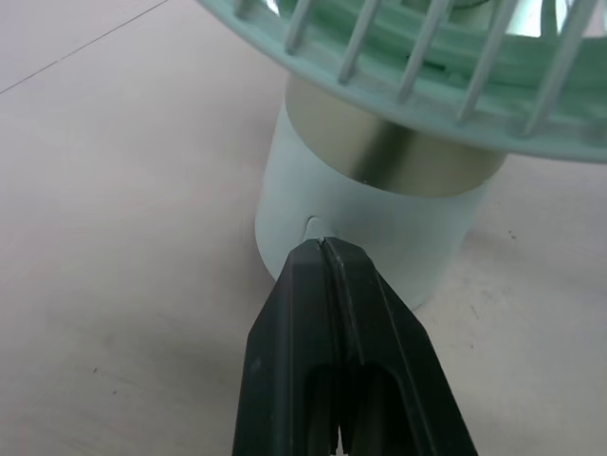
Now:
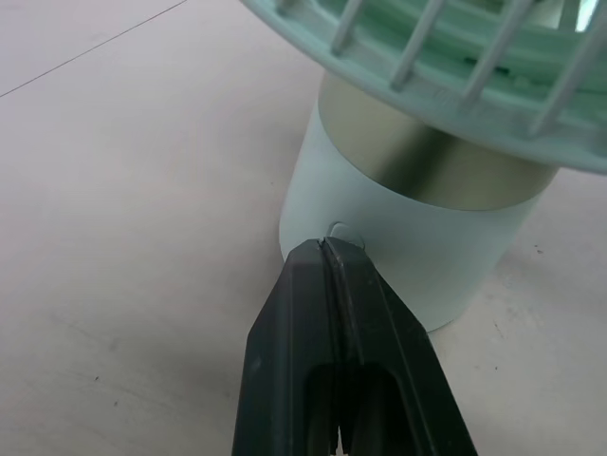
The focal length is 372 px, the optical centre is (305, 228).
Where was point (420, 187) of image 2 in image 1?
[386, 178]
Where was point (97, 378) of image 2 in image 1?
[95, 371]
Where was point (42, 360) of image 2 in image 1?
[40, 356]
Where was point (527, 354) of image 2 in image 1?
[500, 331]
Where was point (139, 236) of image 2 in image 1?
[129, 234]
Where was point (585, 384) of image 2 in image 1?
[552, 355]
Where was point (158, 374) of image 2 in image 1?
[153, 364]
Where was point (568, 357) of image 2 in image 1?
[537, 332]
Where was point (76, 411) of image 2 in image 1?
[76, 402]
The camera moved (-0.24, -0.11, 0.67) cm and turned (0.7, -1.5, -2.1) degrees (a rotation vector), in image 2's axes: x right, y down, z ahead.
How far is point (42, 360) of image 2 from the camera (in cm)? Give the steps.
In image 1: (40, 356)
Lens distortion: small
Corrected for the turn = (40, 356) rotated by (-0.7, 1.5, 2.1) degrees = (49, 349)
Shift in y = 349 - 360 = -11 px
Pixels from centre = 349 - 228 = 121 px
Depth = (focal length · move down - pixels from centre · move ahead) / shift = (372 · (-0.11) - 121 · 0.67) / (-11) = (-40.92 - 81.07) / (-11) = -121.99 / (-11) = 11.1 cm
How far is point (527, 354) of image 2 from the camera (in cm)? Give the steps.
In image 1: (500, 331)
Lens distortion: small
Corrected for the turn = (500, 331) rotated by (-0.7, 1.5, 2.1) degrees = (509, 345)
Shift in x = 509 - 527 = -18 px
Pixels from centre = 509 - 305 = 204 px
Depth = (focal length · move right - pixels from centre · move ahead) / shift = (372 · (-0.24) - 204 · 0.67) / (-18) = (-89.28 - 136.68) / (-18) = -225.96 / (-18) = 12.6 cm
